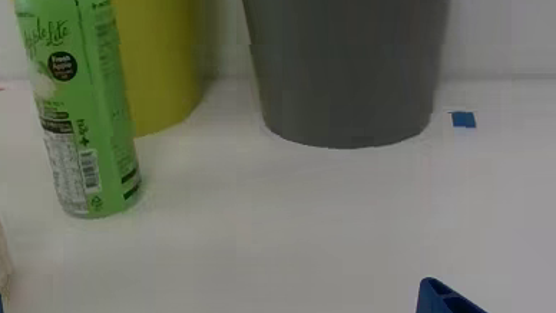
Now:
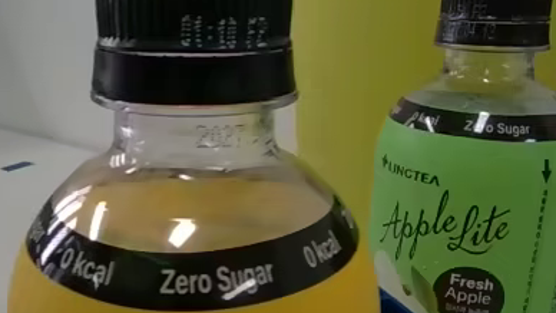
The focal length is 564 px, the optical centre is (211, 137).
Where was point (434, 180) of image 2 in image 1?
[33, 14]
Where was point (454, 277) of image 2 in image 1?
[53, 58]
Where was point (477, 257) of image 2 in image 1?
[59, 46]
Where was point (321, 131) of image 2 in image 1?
hidden
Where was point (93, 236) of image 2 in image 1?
out of view
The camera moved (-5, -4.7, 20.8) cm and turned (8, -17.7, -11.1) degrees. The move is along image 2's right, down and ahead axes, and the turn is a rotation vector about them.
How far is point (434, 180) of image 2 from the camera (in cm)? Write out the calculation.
In image 1: (33, 14)
Lens distortion: small
Without the rotation = (33, 14) rotated by (-8, 17.7, 11.1) degrees = (231, 85)
Disparity in x = 231 - 434 = -203 px
Pixels from centre = 231 - 211 = 20 px
Depth = (focal length * move right - pixels from centre * move ahead) / disparity = (564 * (-5) - 20 * 20.8) / (-203) = (-2820 - 416) / (-203) = -3236 / (-203) = 15.9 cm
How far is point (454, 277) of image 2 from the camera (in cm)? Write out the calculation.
In image 1: (53, 58)
Lens distortion: small
Without the rotation = (53, 58) rotated by (-8, 17.7, 11.1) degrees = (241, 128)
Disparity in x = 241 - 454 = -213 px
Pixels from centre = 241 - 211 = 30 px
Depth = (focal length * move right - pixels from centre * move ahead) / disparity = (564 * (-5) - 30 * 20.8) / (-213) = (-2820 - 624) / (-213) = -3444 / (-213) = 16.2 cm
